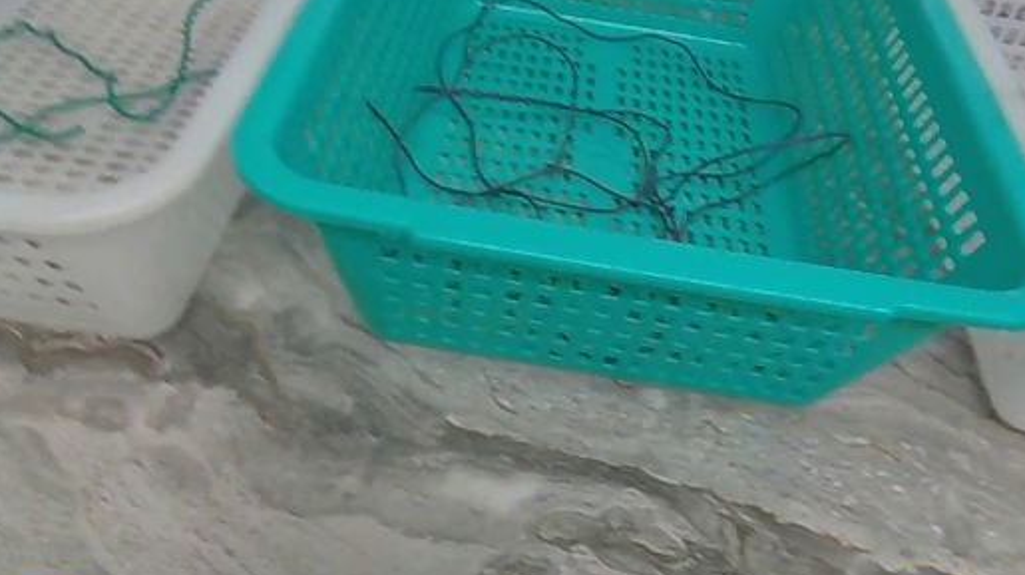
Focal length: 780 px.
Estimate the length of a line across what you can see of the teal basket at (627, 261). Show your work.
True span ≈ 26.8 cm
Edges: (239, 129), (1012, 129)
Span in the image = 1012 − 239 = 773 px
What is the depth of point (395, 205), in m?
0.225
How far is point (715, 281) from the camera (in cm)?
21.9
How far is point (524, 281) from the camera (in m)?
0.254
